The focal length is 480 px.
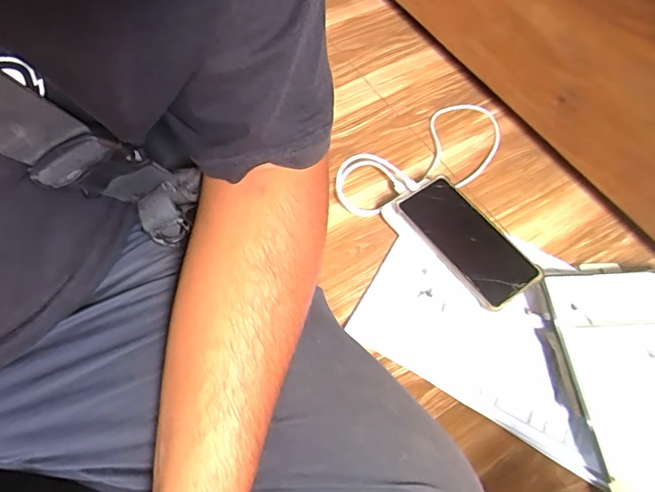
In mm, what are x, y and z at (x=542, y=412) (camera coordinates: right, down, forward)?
(215, 166, 479)

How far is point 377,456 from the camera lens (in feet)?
0.988

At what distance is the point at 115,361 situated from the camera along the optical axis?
328 millimetres

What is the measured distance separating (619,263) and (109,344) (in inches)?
21.49

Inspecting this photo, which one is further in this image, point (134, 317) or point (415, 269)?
point (415, 269)

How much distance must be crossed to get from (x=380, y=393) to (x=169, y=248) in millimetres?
199

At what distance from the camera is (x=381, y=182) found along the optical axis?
62.3 centimetres

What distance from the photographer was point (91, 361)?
327 millimetres

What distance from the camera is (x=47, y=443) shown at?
1.011 feet

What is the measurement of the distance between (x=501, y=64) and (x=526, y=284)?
12.78 inches

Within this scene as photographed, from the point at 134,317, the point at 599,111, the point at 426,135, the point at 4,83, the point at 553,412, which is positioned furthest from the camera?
the point at 426,135

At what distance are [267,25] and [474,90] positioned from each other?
1.869 ft

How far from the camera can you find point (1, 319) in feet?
0.958

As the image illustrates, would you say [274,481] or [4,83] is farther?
[274,481]

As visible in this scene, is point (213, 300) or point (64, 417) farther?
point (64, 417)

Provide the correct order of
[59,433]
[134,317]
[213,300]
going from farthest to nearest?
[134,317] > [59,433] > [213,300]

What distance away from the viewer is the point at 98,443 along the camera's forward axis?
12.19 inches

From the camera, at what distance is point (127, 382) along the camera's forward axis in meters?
0.322

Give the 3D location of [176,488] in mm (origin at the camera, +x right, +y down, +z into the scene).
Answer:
(-80, 129, 251)

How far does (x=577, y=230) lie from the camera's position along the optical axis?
587 mm

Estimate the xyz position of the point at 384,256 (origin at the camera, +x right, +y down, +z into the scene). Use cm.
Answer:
(6.8, 1.3, 56.9)

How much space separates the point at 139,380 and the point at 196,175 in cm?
14.8

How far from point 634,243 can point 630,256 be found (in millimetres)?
18
